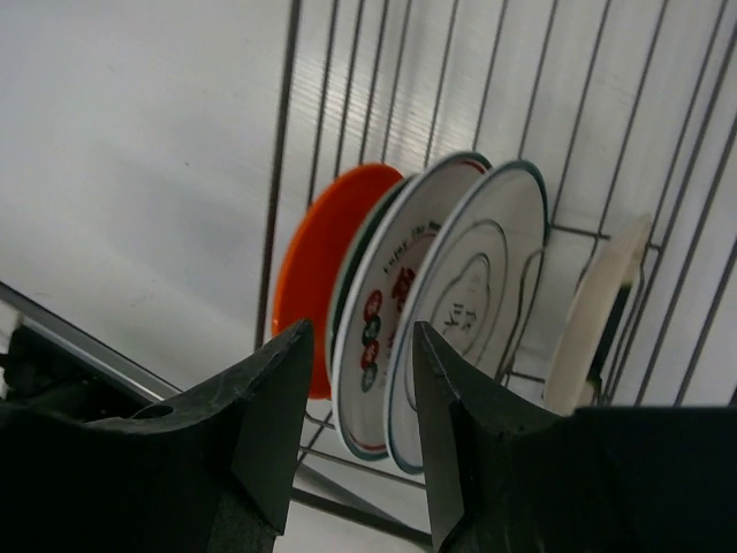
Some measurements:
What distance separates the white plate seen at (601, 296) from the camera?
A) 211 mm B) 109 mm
A) 211 mm
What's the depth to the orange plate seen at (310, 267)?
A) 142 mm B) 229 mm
B) 229 mm
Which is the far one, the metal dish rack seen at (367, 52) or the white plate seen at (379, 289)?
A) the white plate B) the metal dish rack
B) the metal dish rack
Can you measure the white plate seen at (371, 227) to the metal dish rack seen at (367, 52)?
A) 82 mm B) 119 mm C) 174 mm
C) 174 mm
